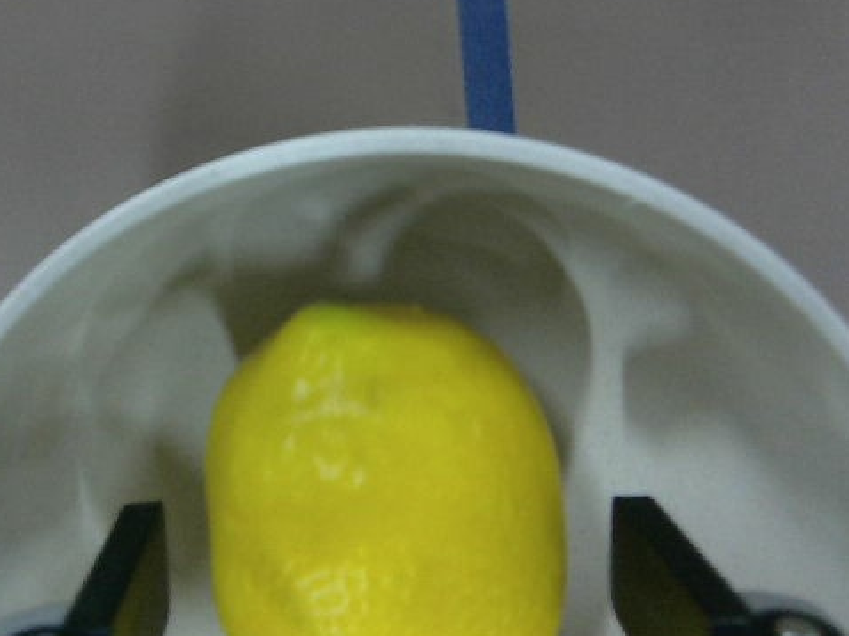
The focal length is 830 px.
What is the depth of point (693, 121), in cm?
17.2
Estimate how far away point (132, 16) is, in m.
0.174
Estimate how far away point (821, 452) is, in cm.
15.4
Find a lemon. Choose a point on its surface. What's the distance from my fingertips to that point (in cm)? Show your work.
Where the fingertips would meet: pixel (384, 529), depth ≈ 16.0 cm
Lemon: pixel (384, 468), depth ≈ 13.8 cm
Forward = object depth - fingertip depth = 13.8 - 16.0 = -2.2 cm
Right of the fingertips ≈ -0.2 cm
Down from the fingertips ≈ -1.8 cm
Straight-line distance = √(forward² + right² + down²) = √((-2.2)² + (-0.2)² + (-1.8)²) = 2.8 cm
